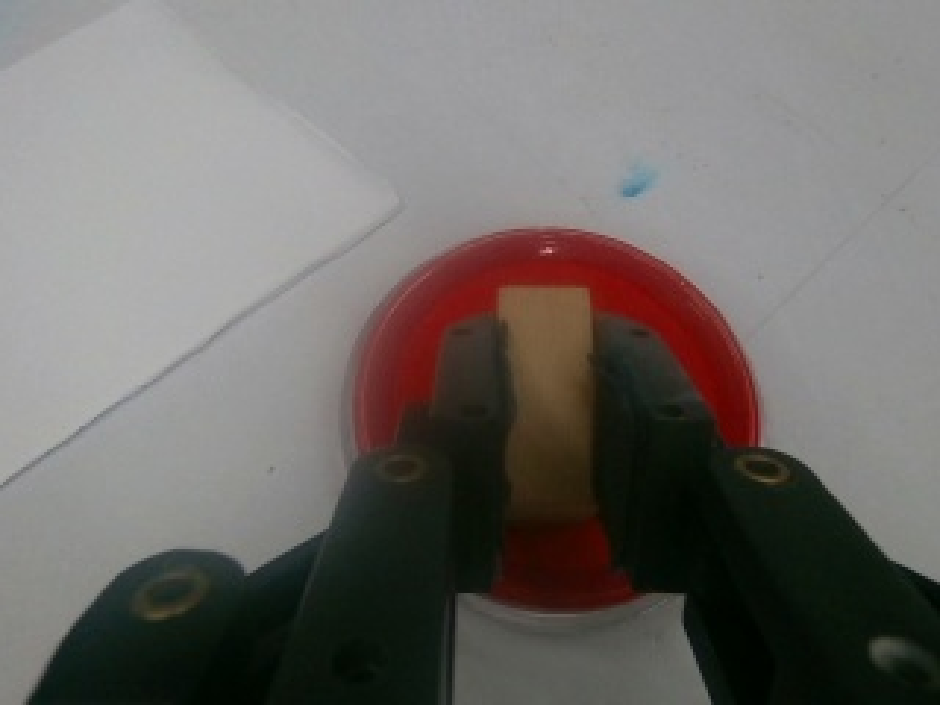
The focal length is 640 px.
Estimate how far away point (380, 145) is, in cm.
16.3
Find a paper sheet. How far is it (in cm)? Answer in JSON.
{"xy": [110, 198], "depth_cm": 15.3}
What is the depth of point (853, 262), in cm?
15.4
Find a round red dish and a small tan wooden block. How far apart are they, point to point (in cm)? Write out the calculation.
Round red dish: at (559, 580), depth ≈ 10.5 cm
Small tan wooden block: at (541, 312), depth ≈ 10.2 cm
Difference in the image plane ≈ 4.4 cm
Depth difference = 10.5 - 10.2 = 0.3 cm
Distance = √(difference in the image plane² + depth difference²) = √(4.4² + 0.3²) = 4.4 cm
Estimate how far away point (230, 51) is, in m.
0.176
